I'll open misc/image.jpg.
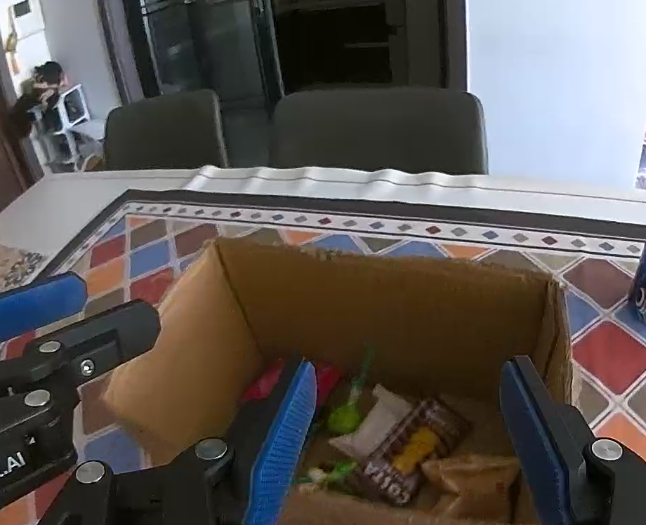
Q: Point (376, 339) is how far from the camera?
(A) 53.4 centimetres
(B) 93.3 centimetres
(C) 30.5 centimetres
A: (C) 30.5 centimetres
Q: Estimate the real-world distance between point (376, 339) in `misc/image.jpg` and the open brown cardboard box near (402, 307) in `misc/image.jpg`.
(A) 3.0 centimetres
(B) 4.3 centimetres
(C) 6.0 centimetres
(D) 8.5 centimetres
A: (B) 4.3 centimetres
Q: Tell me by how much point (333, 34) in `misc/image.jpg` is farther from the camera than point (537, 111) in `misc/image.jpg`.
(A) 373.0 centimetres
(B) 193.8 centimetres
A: (B) 193.8 centimetres
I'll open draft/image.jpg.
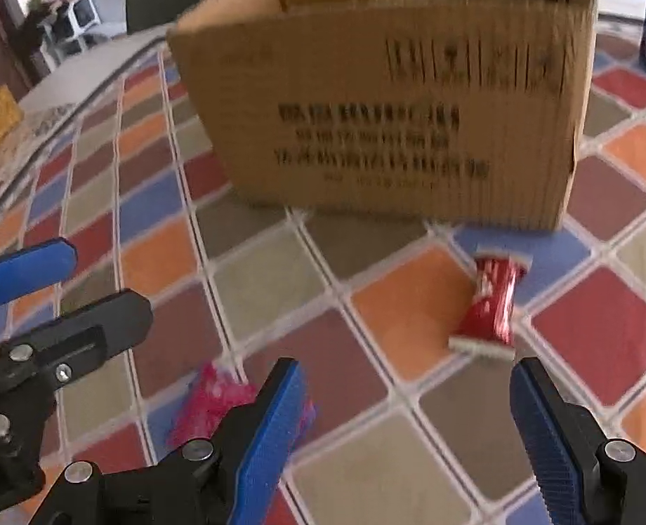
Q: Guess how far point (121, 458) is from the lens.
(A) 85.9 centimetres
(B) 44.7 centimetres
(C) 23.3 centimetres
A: (C) 23.3 centimetres
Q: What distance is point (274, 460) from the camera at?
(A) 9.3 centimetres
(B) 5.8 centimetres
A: (A) 9.3 centimetres
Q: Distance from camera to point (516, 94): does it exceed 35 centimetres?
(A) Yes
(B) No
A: (B) No
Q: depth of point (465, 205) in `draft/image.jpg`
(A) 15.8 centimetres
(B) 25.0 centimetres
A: (B) 25.0 centimetres
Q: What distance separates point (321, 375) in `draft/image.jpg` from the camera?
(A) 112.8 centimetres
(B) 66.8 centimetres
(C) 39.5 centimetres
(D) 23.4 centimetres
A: (D) 23.4 centimetres
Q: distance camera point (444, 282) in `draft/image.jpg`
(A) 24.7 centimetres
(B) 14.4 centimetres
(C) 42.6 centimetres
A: (A) 24.7 centimetres
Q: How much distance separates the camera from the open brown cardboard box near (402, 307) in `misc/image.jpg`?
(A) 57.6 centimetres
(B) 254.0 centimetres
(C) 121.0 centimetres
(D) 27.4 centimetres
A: (D) 27.4 centimetres
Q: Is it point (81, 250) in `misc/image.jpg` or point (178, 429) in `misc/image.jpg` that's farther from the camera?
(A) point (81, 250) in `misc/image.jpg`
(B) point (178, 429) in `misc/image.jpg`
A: (A) point (81, 250) in `misc/image.jpg`
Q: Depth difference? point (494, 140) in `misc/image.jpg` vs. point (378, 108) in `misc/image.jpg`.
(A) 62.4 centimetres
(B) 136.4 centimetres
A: (A) 62.4 centimetres
